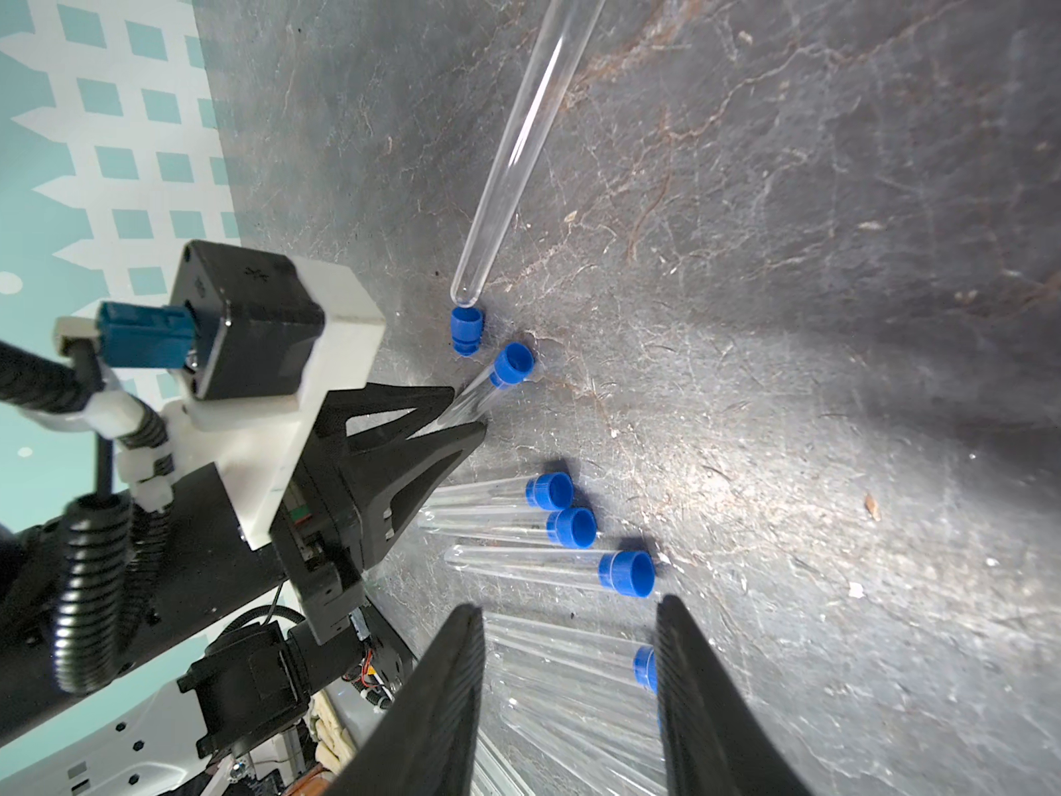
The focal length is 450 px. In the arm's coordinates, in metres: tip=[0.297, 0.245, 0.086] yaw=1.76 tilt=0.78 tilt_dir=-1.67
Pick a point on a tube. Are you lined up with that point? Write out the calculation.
Tube: pixel (558, 62)
Where the gripper would land if it went straight down: (725, 503)
Offset right in the picture ≈ -0.072 m
Offset up in the picture ≈ 0.135 m
Picture right, in the arm's axes = (cos(yaw), sin(yaw)) = (cos(1.76), sin(1.76)) = (-0.188, 0.982)
Picture up, in the arm's axes = (-sin(yaw), cos(yaw)) = (-0.982, -0.188)
Move = offset right × picture right + offset up × picture up = -0.072 × (-0.188, 0.982) + 0.135 × (-0.982, -0.188) = (-0.119, -0.096) m
Target = tip + move = (0.297, 0.245) + (-0.119, -0.096) = (0.178, 0.149) m
Length of the move = √((-0.119)² + (-0.096)²) = 0.153 m
Lined up (within 0.02 m)? 0.153 ≥ 0.02, so no
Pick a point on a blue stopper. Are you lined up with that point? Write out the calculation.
Blue stopper: pixel (465, 316)
Where the gripper would land if it went straight down: (725, 503)
Offset right in the picture ≈ -0.131 m
Offset up in the picture ≈ 0.048 m
Picture right, in the arm's axes = (cos(yaw), sin(yaw)) = (cos(1.76), sin(1.76)) = (-0.188, 0.982)
Picture up, in the arm's axes = (-sin(yaw), cos(yaw)) = (-0.982, -0.188)
Move = offset right × picture right + offset up × picture up = -0.131 × (-0.188, 0.982) + 0.048 × (-0.982, -0.188) = (-0.023, -0.138) m
Target = tip + move = (0.297, 0.245) + (-0.023, -0.138) = (0.274, 0.107) m
Length of the move = √((-0.023)² + (-0.138)²) = 0.140 m
Lined up (within 0.02 m)? 0.140 ≥ 0.02, so no
